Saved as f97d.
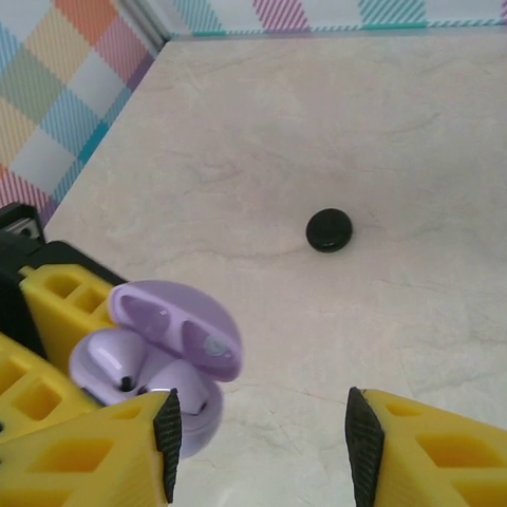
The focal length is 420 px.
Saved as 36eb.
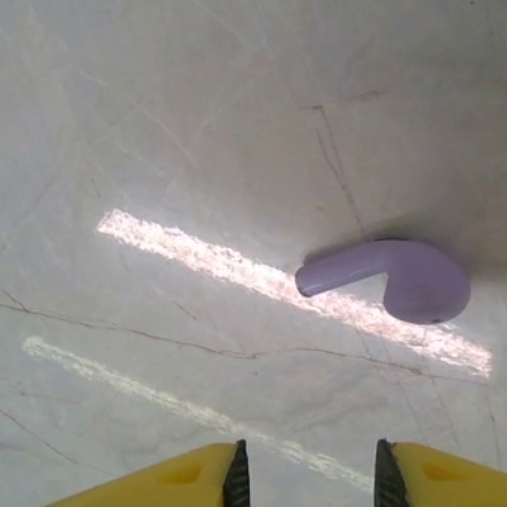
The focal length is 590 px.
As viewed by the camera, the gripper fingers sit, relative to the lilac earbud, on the left.
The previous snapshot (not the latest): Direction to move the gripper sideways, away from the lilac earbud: right.
